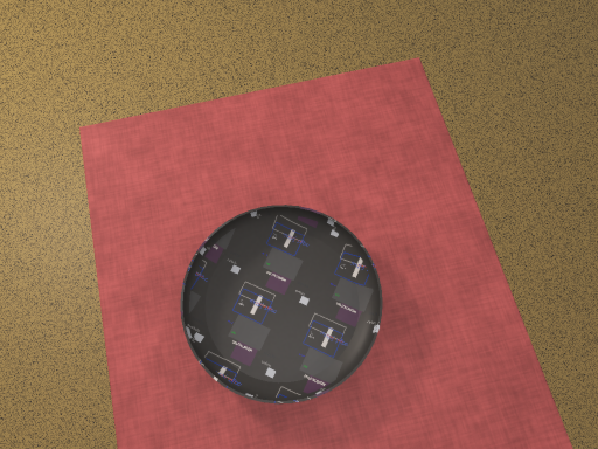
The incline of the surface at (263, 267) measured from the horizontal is 0°.
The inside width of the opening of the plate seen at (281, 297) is 271 millimetres.
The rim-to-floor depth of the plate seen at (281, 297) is 31 millimetres.
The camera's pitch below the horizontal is 69°.
